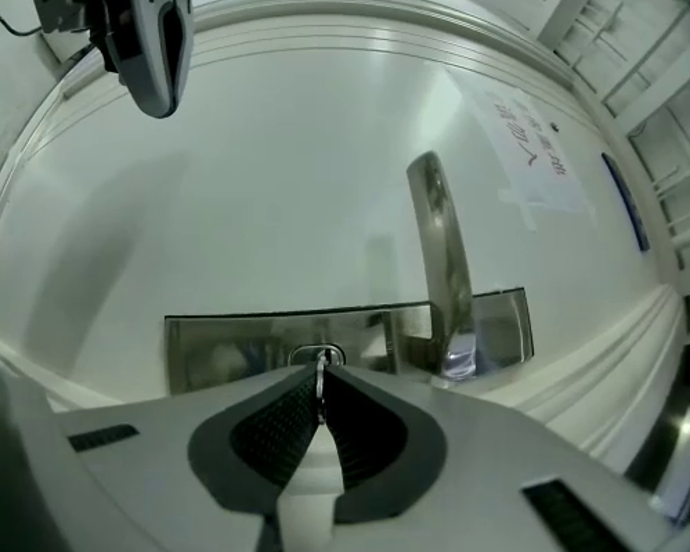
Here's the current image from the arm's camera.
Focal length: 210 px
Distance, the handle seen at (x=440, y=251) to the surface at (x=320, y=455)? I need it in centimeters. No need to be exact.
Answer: ~15 centimeters
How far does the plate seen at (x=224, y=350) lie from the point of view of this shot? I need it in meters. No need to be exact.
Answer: The camera is 0.14 meters from the plate seen at (x=224, y=350).
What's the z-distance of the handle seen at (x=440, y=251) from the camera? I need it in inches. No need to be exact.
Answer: 5 inches or so.
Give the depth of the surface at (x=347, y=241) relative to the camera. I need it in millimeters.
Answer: Around 180 millimeters.
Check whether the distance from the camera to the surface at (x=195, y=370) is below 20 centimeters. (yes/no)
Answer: yes
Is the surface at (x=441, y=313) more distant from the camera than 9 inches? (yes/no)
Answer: no
